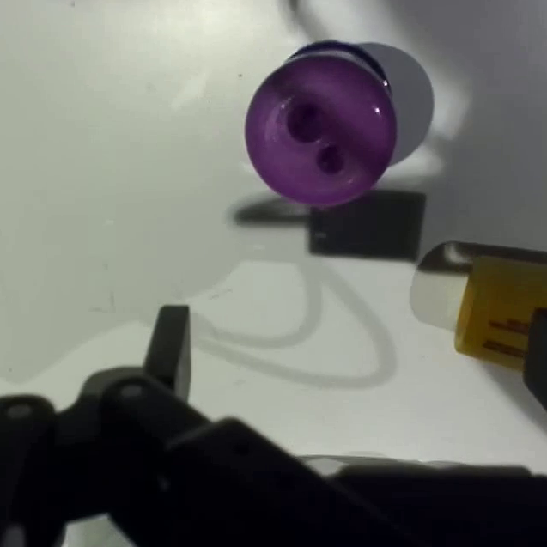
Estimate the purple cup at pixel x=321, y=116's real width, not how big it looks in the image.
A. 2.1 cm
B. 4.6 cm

B

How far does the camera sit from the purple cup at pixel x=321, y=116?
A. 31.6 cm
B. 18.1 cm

B

